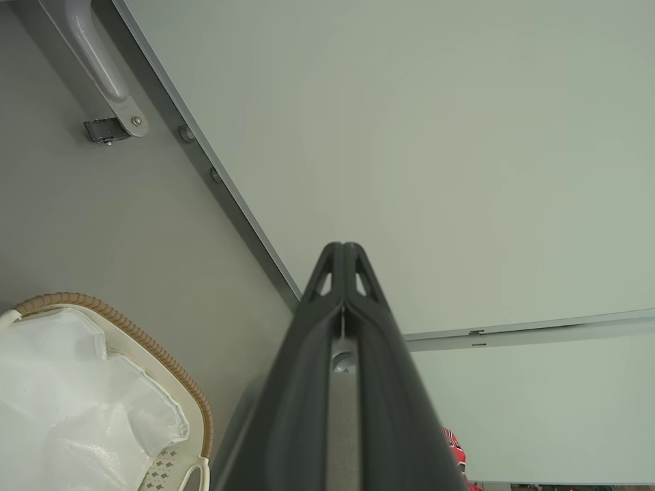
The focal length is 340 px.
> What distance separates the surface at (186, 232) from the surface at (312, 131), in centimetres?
Approximately 32.0 centimetres.
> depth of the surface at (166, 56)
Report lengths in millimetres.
Approximately 552 millimetres.
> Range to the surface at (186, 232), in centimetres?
Approximately 66.4 centimetres.
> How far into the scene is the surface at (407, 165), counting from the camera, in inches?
Approximately 23.4 inches.
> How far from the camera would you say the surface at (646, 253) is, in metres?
Approximately 0.606 metres.
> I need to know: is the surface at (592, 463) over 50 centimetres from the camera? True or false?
True.
